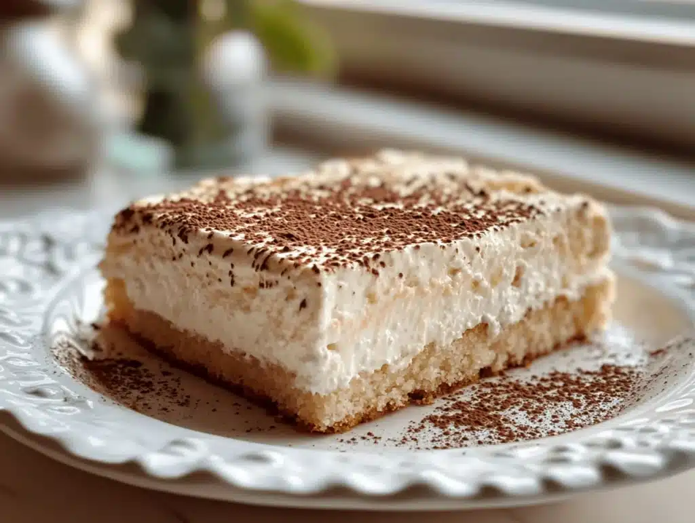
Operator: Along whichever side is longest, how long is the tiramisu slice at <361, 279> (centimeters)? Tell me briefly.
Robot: Around 12.0cm long.
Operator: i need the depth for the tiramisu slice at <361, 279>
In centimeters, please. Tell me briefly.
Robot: Roughly 30.1cm.
